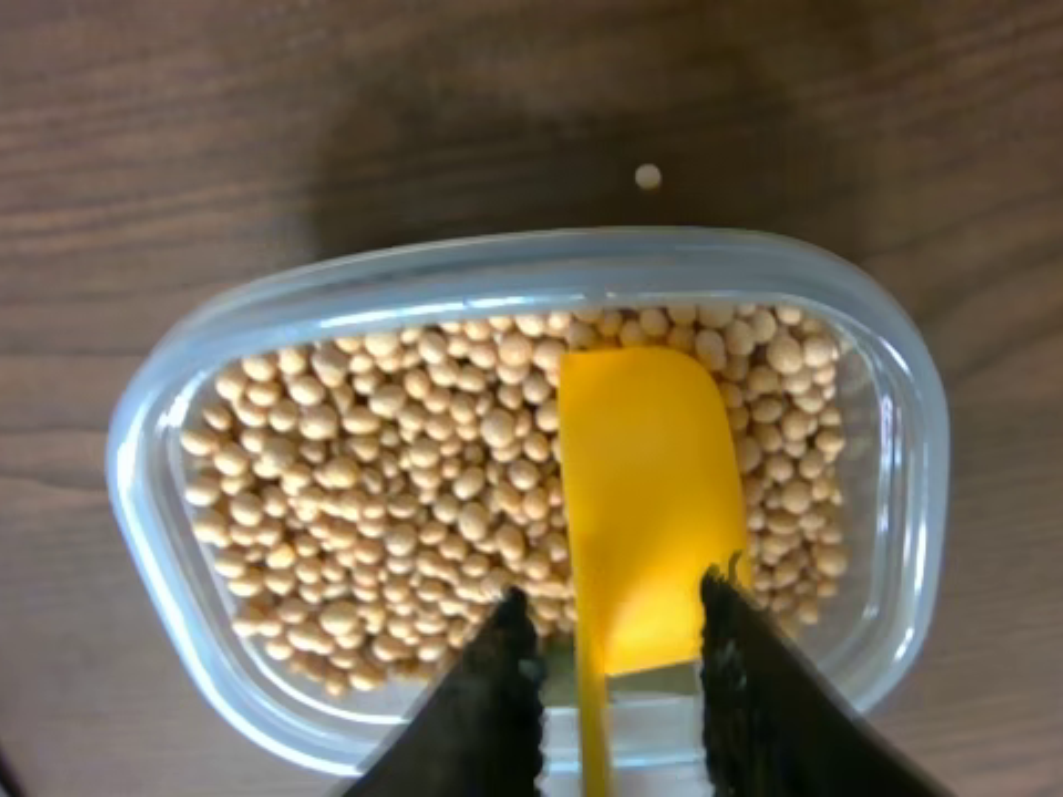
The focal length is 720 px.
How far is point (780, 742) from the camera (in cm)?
6.5
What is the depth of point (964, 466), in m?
0.219
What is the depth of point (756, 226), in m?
0.189
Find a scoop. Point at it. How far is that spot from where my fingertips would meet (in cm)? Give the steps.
Where the fingertips would meet: at (596, 658), depth ≈ 9.5 cm
Scoop: at (645, 439), depth ≈ 12.9 cm
Ahead = object depth − fingertip depth = 12.9 − 9.5 = 3.4 cm
Right of the fingertips ≈ 0.9 cm
Down from the fingertips ≈ -2.7 cm
Distance = √(ahead² + right² + down²) = √(3.4² + 0.9² + (-2.7)²) = 4.4 cm
